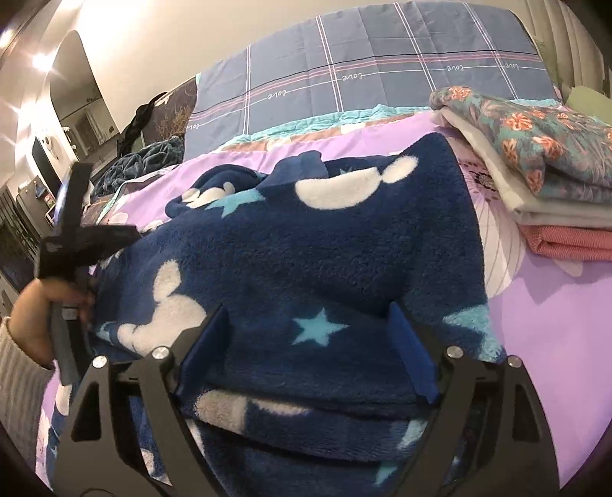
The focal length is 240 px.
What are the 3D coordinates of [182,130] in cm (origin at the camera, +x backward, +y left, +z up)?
(-92.0, 58.5, 54.4)

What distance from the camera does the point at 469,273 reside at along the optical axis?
0.09m

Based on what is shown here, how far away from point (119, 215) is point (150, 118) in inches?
31.37

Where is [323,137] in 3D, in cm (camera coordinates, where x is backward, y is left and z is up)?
(-55.0, -4.5, 26.7)

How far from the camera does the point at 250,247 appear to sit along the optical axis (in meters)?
0.13

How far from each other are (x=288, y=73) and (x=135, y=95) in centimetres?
122.8

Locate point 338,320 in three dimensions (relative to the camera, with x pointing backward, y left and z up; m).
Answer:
(-0.102, -0.015, -0.034)

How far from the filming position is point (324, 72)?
620 millimetres

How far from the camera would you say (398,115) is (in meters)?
0.51

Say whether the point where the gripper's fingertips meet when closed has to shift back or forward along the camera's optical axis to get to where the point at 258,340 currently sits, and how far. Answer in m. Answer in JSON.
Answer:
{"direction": "back", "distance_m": 0.027}

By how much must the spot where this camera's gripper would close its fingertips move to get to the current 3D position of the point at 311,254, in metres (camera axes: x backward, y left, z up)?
(0.011, -0.002, 0.031)

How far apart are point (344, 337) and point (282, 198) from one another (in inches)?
3.76

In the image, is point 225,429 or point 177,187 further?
point 177,187

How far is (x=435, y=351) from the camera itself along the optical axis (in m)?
0.07

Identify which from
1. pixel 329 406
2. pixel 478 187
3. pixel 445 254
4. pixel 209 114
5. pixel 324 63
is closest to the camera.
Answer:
pixel 329 406

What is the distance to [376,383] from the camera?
0.252ft

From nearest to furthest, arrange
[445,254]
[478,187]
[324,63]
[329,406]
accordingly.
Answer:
[329,406], [445,254], [478,187], [324,63]

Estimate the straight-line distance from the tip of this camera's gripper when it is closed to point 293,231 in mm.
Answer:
44

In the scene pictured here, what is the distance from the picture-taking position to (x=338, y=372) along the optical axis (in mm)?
84

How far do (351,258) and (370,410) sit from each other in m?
0.07

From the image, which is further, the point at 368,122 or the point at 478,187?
the point at 368,122

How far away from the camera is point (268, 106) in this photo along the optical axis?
68.3 centimetres

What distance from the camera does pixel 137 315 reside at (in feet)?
0.43

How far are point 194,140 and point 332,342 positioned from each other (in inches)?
35.20

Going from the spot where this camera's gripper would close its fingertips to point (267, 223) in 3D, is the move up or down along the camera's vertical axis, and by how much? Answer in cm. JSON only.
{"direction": "up", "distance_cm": 4.9}

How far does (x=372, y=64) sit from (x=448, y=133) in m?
0.51

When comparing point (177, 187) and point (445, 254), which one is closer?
point (445, 254)
